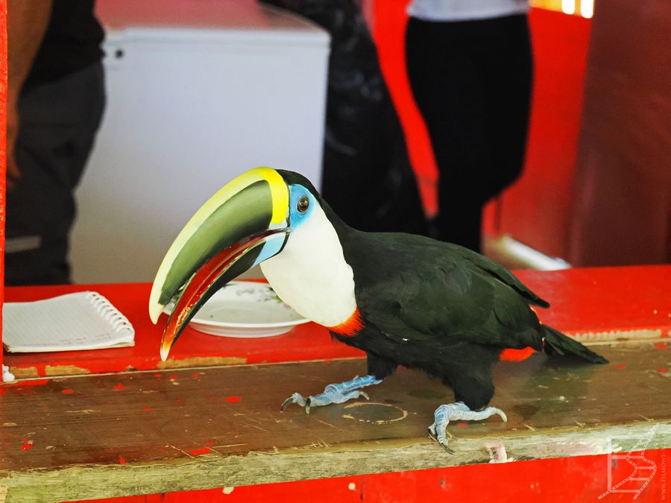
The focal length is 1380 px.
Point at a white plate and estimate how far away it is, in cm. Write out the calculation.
Pixel: (244, 312)
Edge pixels: (165, 311), (308, 320)
Size in pixels = √((308 − 165)² + (320 − 311)²) = 143 px
True size ≈ 15.3 cm
Depth = focal length × true size / size in pixels = 1380 × 15.3 / 143 = 147.7 cm
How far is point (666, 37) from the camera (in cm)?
214.8
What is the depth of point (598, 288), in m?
1.641
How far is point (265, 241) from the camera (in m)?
1.144
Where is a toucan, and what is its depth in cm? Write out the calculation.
Pixel: (358, 290)
Edge pixels: (183, 231), (604, 361)
Size in pixels = √((604 − 183)² + (361 − 231)²) = 441 px
True size ≈ 38.4 cm
Depth = focal length × true size / size in pixels = 1380 × 38.4 / 441 = 120.2 cm
